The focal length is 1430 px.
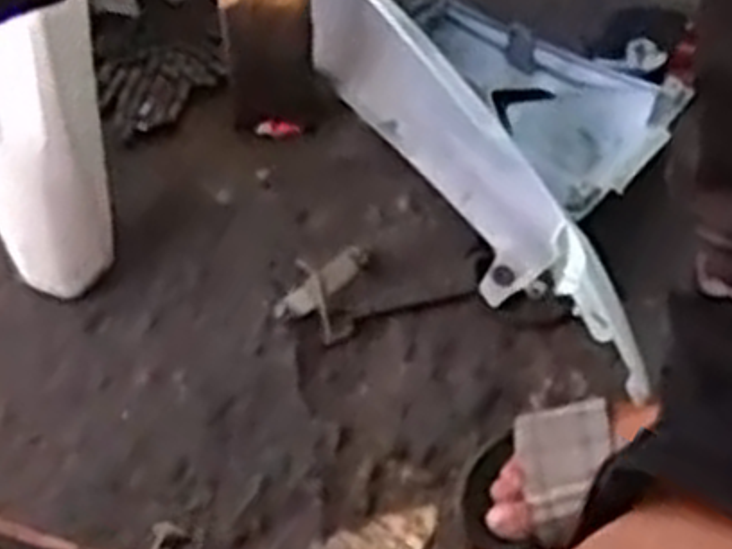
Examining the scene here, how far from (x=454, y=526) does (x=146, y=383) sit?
10.90 inches

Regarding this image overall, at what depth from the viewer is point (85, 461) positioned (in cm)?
113.0

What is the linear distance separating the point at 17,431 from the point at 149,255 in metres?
0.185

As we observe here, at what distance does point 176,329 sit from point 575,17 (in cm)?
51.5

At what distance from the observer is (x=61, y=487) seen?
111.8 centimetres

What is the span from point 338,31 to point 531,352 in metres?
0.325

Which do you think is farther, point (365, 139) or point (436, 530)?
point (365, 139)

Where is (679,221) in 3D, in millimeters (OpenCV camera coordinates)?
(266, -45, 1205)

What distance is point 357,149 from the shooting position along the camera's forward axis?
129.3cm

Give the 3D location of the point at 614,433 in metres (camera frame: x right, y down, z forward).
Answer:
(0.197, 0.126, 1.119)

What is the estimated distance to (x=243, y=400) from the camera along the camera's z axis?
117.8 cm

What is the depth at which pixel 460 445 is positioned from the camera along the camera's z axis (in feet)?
3.858

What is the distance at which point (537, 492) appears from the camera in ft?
3.628

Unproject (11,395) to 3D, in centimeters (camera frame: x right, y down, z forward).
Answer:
(-28.9, 9.9, 117.2)

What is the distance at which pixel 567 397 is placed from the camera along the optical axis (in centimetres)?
119.8

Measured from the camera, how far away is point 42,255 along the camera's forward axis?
3.942 feet

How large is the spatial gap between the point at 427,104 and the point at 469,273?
149mm

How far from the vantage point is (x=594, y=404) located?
1.135 m

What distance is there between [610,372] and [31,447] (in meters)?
0.481
